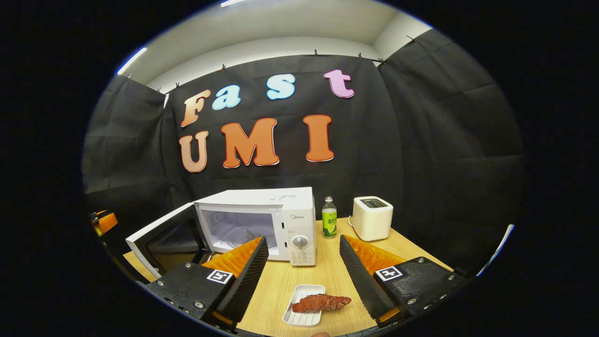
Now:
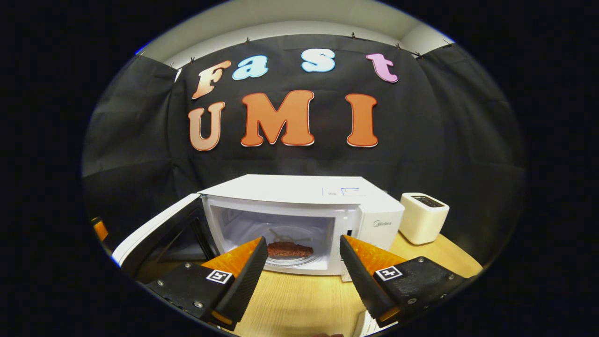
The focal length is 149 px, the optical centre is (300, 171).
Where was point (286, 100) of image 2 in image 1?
[255, 128]
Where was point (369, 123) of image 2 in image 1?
[325, 140]
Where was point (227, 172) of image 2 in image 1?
[214, 189]
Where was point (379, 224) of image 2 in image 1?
[295, 217]
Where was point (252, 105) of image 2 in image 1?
[229, 134]
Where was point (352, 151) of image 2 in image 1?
[312, 166]
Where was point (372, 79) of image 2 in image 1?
[328, 98]
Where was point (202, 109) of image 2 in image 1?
[190, 137]
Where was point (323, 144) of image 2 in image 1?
[287, 162]
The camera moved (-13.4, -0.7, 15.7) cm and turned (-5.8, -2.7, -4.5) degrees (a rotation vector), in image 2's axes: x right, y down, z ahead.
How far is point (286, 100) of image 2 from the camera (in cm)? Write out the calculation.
Match in image 1: (255, 128)
Lens distortion: too large to triangulate
Depth ≈ 63.6 cm
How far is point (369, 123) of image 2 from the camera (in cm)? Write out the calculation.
Match in image 1: (325, 140)
Lens distortion: too large to triangulate
Depth ≈ 62.8 cm
